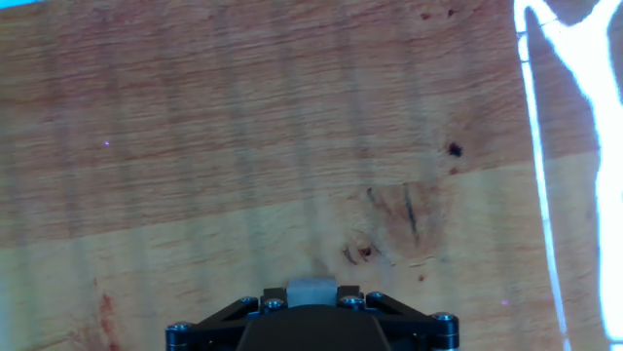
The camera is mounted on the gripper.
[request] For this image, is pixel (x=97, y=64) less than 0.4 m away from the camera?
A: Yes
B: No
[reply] A
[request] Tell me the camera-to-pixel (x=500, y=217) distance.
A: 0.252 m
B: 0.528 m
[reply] A
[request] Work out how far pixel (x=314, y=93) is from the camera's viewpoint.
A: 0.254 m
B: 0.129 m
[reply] A
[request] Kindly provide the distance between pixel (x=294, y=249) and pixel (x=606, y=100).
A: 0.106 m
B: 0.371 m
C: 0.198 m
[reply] C
